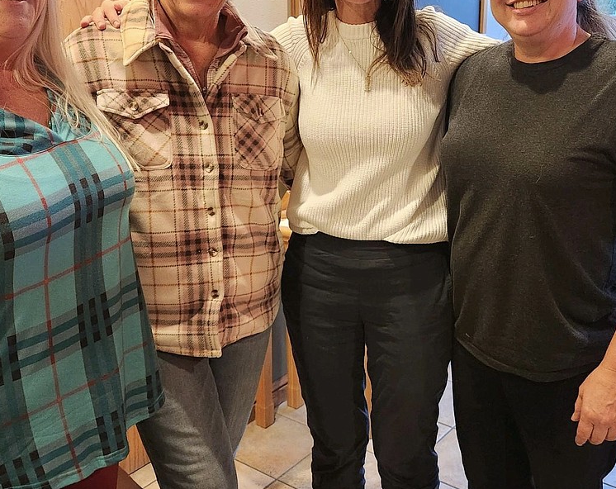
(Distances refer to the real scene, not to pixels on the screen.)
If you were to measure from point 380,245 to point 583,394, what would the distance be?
0.46m

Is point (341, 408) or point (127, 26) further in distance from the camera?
point (341, 408)

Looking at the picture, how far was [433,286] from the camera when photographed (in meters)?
1.53

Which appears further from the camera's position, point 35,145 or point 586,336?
point 586,336

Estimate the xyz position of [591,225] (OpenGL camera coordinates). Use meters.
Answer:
(0.49, 0.03, -1.30)

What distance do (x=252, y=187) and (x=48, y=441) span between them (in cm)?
61

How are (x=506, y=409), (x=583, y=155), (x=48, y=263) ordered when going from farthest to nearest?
(x=506, y=409) > (x=583, y=155) > (x=48, y=263)

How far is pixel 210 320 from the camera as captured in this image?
4.45 ft

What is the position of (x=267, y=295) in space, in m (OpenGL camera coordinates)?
(-0.08, -0.10, -1.49)

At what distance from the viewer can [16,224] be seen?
0.94 m

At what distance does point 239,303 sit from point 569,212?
625 millimetres

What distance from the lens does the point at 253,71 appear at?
144cm

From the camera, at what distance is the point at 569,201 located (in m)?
1.28

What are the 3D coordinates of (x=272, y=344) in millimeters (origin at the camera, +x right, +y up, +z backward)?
(-138, -386, -2803)

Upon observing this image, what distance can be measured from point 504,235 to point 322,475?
0.74m

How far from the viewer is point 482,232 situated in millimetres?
1374

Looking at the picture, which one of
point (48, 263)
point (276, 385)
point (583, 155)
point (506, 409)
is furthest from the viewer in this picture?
point (276, 385)

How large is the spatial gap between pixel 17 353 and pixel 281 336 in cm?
186

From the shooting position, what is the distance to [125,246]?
1162 mm

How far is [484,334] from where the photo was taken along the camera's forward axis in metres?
1.42

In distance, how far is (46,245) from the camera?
99 cm

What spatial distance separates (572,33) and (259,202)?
658 mm
